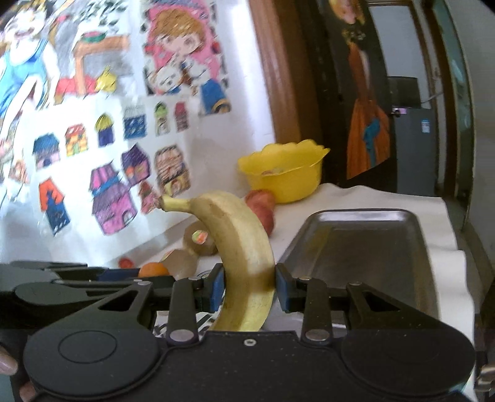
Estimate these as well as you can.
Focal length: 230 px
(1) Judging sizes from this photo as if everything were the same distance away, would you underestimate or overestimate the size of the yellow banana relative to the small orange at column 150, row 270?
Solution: Overestimate.
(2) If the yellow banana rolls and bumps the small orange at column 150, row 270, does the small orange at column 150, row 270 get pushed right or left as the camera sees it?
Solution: Left.
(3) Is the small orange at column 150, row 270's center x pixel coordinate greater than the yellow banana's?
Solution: No.
